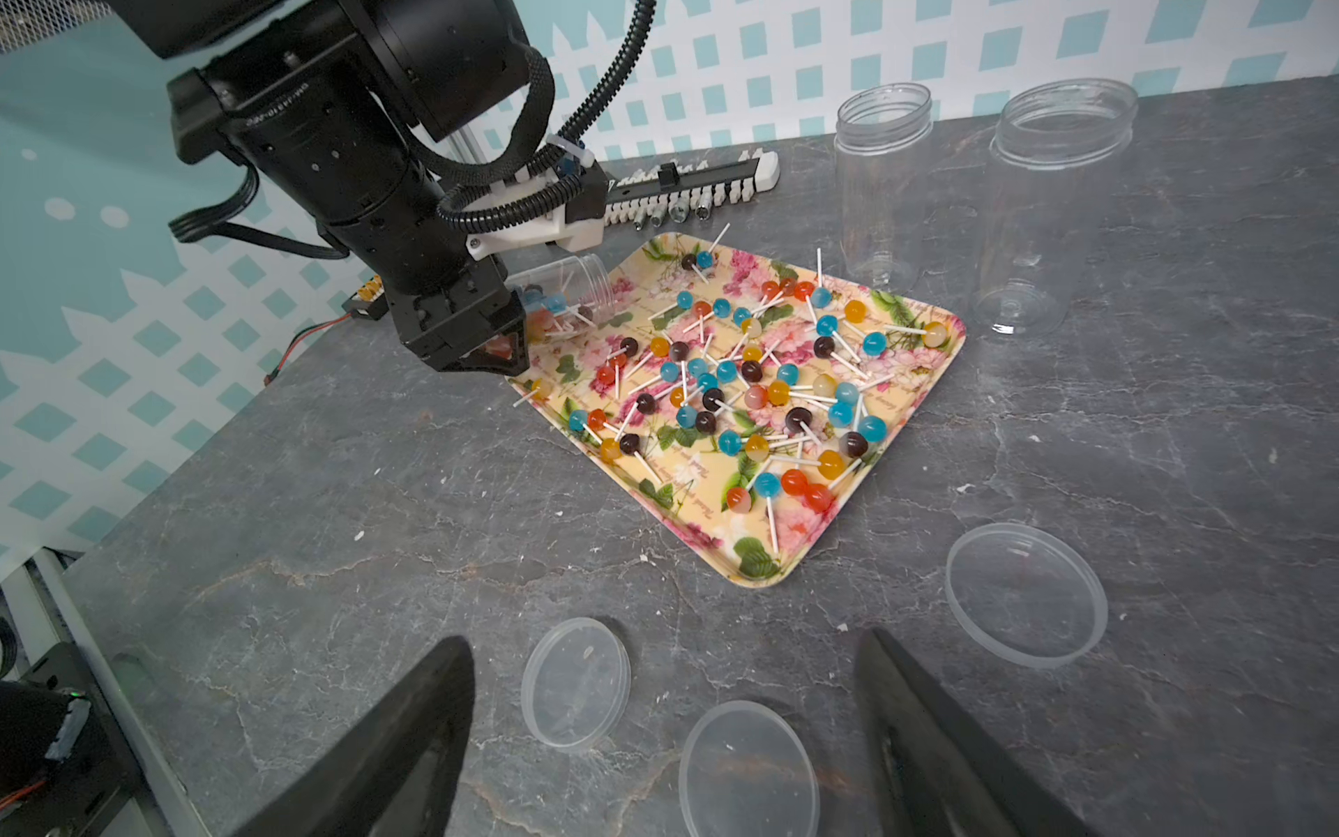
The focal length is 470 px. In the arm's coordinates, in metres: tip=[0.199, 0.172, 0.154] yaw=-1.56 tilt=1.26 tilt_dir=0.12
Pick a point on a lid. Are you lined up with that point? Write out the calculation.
Lid: at (746, 771)
Spot straight below the gripper: (770, 789)
Error right in the image ~ -0.009 m
Error up in the image ~ 0.005 m
Image right, in the arm's axes = (cos(yaw), sin(yaw)) = (cos(-1.56), sin(-1.56)) = (0.011, -1.000)
Image up, in the arm's axes = (-sin(yaw), cos(yaw)) = (1.000, 0.011)
Move = error right * image right + error up * image up = -0.009 * (0.011, -1.000) + 0.005 * (1.000, 0.011) = (0.005, 0.009) m
New position = tip + move = (0.199, 0.172) + (0.005, 0.009) = (0.204, 0.181) m
Length of the move = sqrt(0.005**2 + 0.009**2) = 0.010 m
Lined up (within 0.02 m)? 0.010 < 0.02, so yes
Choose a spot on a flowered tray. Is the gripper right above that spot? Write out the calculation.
Flowered tray: at (727, 536)
Spot straight below the gripper: (770, 789)
Error right in the image ~ -0.007 m
Error up in the image ~ 0.106 m
Image right, in the arm's axes = (cos(yaw), sin(yaw)) = (cos(-1.56), sin(-1.56)) = (0.011, -1.000)
Image up, in the arm's axes = (-sin(yaw), cos(yaw)) = (1.000, 0.011)
Move = error right * image right + error up * image up = -0.007 * (0.011, -1.000) + 0.106 * (1.000, 0.011) = (0.106, 0.008) m
New position = tip + move = (0.199, 0.172) + (0.106, 0.008) = (0.305, 0.180) m
Length of the move = sqrt(0.106**2 + 0.008**2) = 0.106 m
Lined up (within 0.02 m)? 0.106 >= 0.02, so no
